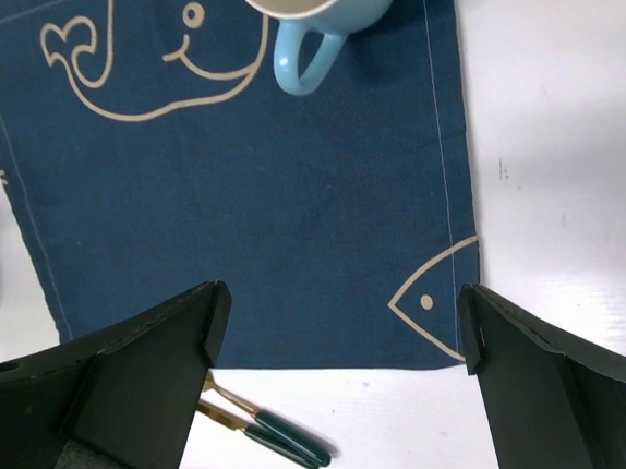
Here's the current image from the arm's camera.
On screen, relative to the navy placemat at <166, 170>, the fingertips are lower.
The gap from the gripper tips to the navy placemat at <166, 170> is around 288 millimeters.
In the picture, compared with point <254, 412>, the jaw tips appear higher.
